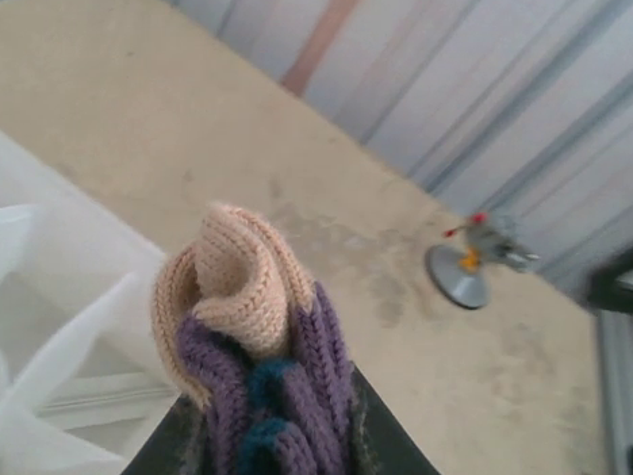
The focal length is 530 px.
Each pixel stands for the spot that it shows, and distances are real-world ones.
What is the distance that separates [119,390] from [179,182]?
7.45 inches

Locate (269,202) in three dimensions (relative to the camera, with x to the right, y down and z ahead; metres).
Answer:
(-0.044, -0.033, 0.486)

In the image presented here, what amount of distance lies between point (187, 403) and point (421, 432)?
15.02 inches

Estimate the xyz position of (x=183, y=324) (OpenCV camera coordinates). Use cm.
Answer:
(-2.0, 1.3, 7.7)

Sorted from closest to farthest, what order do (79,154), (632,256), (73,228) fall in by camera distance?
(632,256) → (73,228) → (79,154)

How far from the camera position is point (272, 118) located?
568mm

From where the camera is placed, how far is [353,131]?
689 mm

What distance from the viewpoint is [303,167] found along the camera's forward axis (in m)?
0.543

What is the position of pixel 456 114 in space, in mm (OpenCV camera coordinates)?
(164, -146, 632)

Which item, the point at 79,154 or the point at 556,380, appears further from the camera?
the point at 556,380

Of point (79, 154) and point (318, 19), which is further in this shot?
point (318, 19)

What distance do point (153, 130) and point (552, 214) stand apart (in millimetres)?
481

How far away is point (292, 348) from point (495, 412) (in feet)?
1.464

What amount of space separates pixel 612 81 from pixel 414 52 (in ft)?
0.668

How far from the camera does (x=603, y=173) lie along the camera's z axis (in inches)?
24.27

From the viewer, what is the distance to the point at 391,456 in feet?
0.209

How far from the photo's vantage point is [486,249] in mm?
519

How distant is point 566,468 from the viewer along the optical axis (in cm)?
47.8

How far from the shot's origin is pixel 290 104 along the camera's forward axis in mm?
600

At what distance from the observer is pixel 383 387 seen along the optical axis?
1.402ft

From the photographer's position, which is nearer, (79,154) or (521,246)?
(79,154)

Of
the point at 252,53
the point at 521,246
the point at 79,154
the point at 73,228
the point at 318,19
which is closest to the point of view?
the point at 73,228

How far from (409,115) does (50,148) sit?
0.420 m
